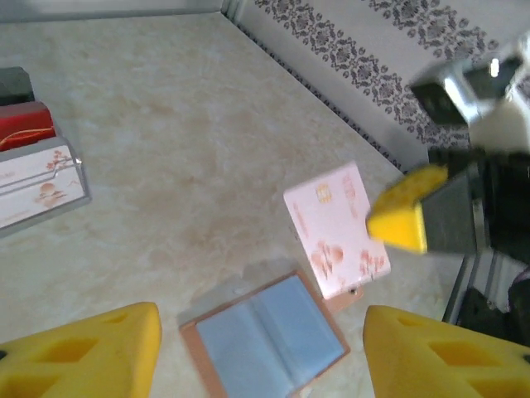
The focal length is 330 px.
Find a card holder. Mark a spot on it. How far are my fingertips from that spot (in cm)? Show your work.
Where the fingertips would meet: pixel (262, 320), depth ≈ 9.4 cm
Card holder: pixel (43, 177), depth ≈ 30.0 cm
Forward = object depth − fingertip depth = 30.0 − 9.4 = 20.6 cm
Right of the fingertips ≈ -20.2 cm
Down from the fingertips ≈ -5.7 cm
Total distance = √(forward² + right² + down²) = √(20.6² + (-20.2)² + (-5.7)²) = 29.4 cm
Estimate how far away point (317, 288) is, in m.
0.394
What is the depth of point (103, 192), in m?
0.355
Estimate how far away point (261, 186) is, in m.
0.457
